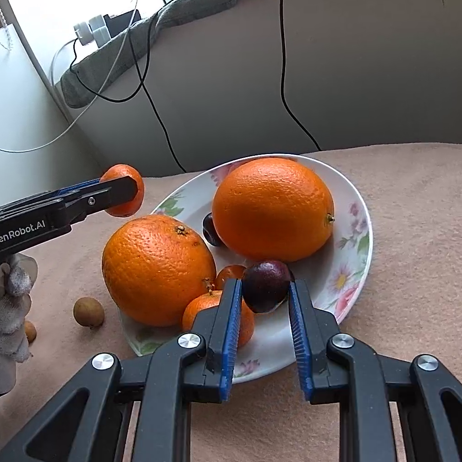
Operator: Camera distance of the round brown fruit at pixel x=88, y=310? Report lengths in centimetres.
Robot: Its depth is about 19.3 cm.
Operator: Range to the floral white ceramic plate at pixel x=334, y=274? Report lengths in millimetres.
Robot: 150 mm from the camera.
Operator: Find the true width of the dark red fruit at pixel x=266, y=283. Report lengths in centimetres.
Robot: That'd be about 2.0 cm.
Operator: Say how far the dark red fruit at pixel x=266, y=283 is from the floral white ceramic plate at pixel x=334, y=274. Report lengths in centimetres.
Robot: Roughly 5.1 cm in a straight line.
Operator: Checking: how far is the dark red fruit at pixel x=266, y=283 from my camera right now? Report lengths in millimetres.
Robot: About 116 mm.
